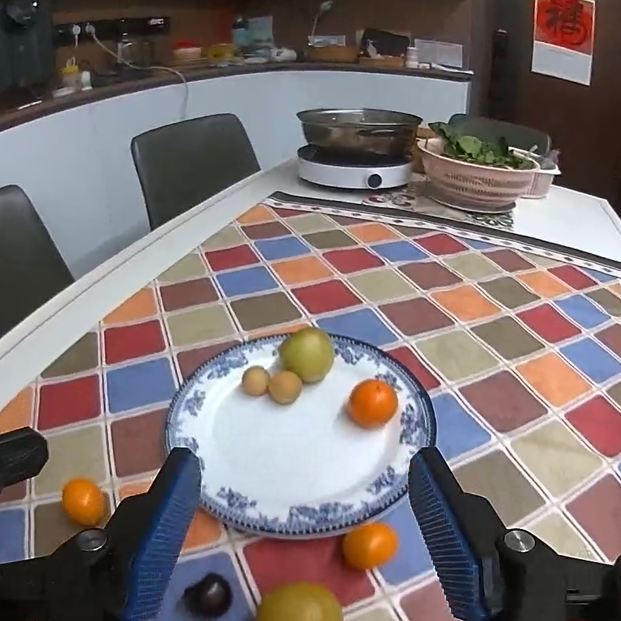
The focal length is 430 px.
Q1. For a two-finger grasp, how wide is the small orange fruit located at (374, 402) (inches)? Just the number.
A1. 1.6

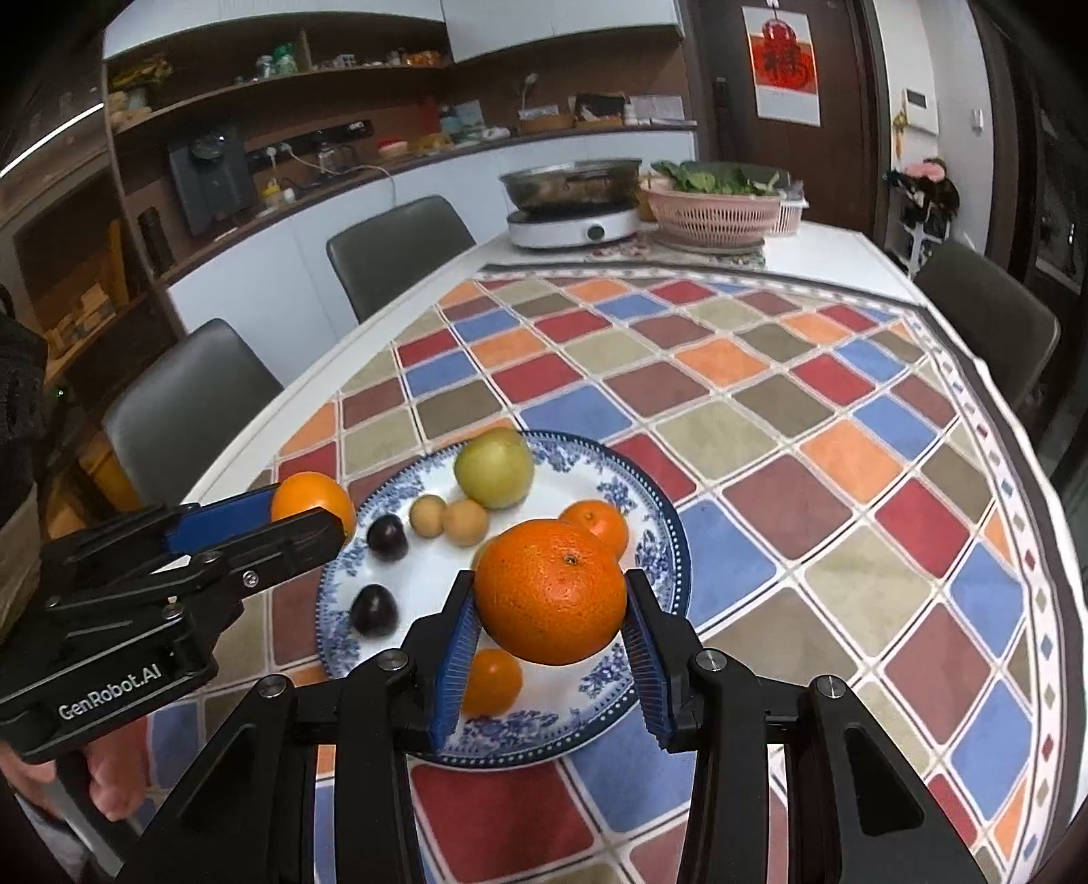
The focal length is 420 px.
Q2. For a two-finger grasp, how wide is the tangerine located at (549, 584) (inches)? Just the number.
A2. 1.6

